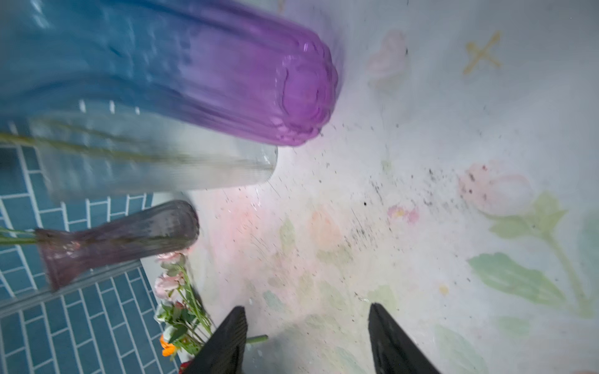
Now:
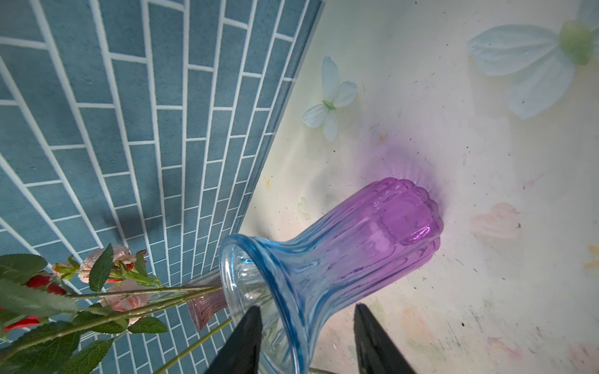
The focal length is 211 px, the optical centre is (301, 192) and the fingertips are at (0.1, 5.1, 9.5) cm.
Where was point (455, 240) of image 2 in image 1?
[353, 99]
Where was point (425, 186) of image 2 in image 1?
[327, 41]
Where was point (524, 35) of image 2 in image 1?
out of view
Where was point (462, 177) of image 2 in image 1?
[354, 18]
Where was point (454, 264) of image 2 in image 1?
[353, 132]
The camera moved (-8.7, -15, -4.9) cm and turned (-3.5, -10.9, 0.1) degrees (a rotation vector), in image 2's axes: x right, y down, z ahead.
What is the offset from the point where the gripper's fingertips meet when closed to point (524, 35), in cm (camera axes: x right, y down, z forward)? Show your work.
In image 1: out of view, so can't triangulate
Depth ≈ 17.6 cm
Right of the camera ≈ 18.6 cm
Down from the camera ≈ -12.4 cm
Offset = (right, down, depth) − fingertips = (18.6, -12.4, 17.6) − (0.1, 5.1, 9.5) = (18.5, -17.5, 8.1) cm
Between the fingers? no
